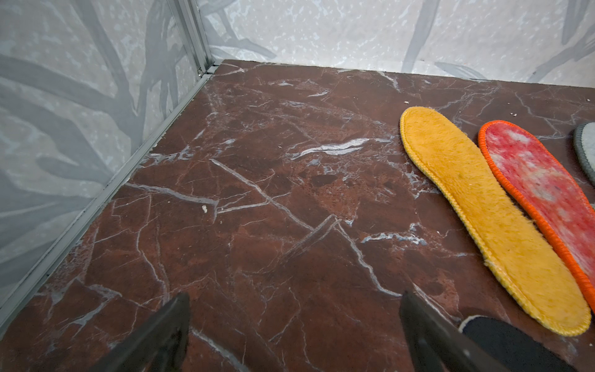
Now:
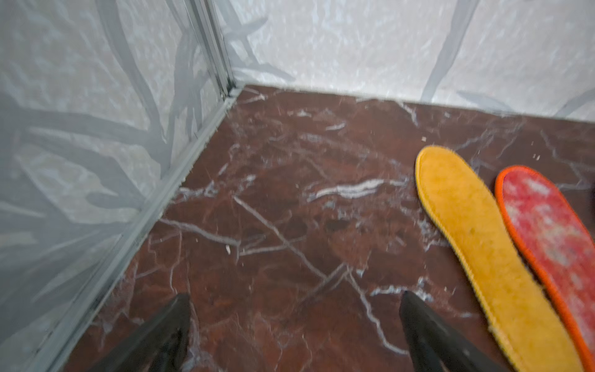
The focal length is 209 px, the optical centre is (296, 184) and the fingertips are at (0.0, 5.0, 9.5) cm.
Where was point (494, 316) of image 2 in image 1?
[489, 251]
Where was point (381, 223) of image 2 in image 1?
[368, 176]
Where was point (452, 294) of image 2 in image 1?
[445, 236]
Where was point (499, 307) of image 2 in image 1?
[493, 241]
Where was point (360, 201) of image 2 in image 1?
[347, 157]
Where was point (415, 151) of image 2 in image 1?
[398, 112]
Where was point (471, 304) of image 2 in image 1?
[465, 244]
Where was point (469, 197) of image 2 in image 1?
[454, 147]
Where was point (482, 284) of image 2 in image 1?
[474, 222]
